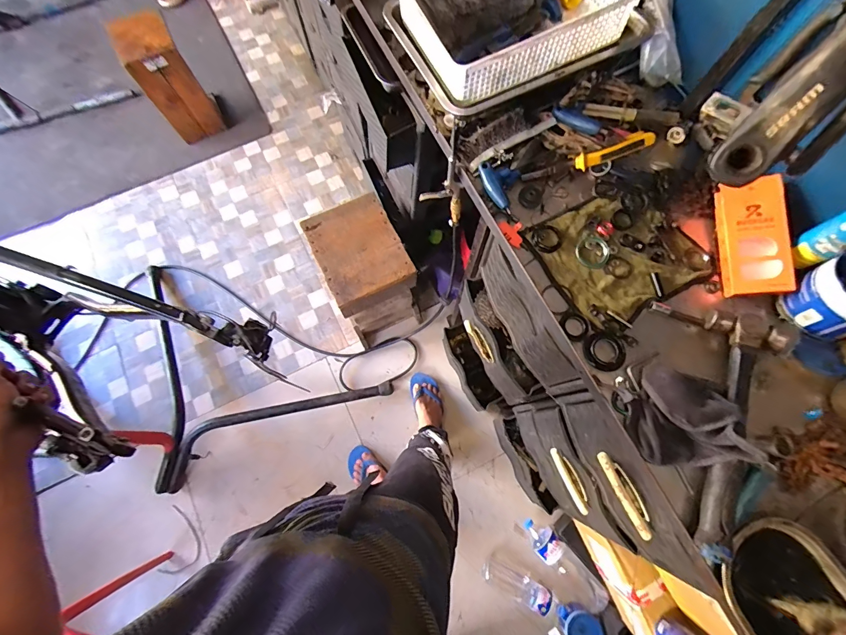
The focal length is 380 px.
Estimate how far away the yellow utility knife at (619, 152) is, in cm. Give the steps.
Edge pixels: (573, 166), (655, 134)
Physical span across the line of sight ≈ 14.4 cm
Span in pixels = √((655 − 573)² + (166 − 134)²) = 88 px
Depth = focal length × physical span ÷ span in pixels = 380 × 14.4 ÷ 88 = 62.2 cm
